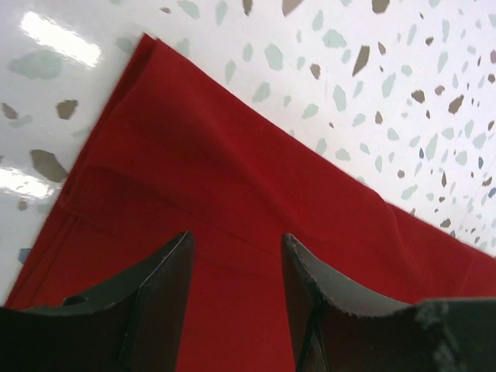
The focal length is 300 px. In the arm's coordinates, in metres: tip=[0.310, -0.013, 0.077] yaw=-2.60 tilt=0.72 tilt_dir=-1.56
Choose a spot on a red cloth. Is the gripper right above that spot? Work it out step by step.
Red cloth: at (178, 158)
Going straight down, the gripper lands at: (201, 204)
Error right in the picture: about -0.014 m
Error up in the picture: about 0.032 m
Picture right, in the arm's axes = (cos(yaw), sin(yaw)) = (cos(-2.60), sin(-2.60)) = (-0.857, -0.516)
Picture up, in the arm's axes = (-sin(yaw), cos(yaw)) = (0.516, -0.857)
Move = error right * picture right + error up * picture up = -0.014 * (-0.857, -0.516) + 0.032 * (0.516, -0.857) = (0.029, -0.020) m
New position = tip + move = (0.310, -0.013) + (0.029, -0.020) = (0.339, -0.033) m
Length of the move = sqrt(0.029^2 + (-0.020)^2) = 0.035 m
Lined up (within 0.02 m)? 0.035 >= 0.02, so no
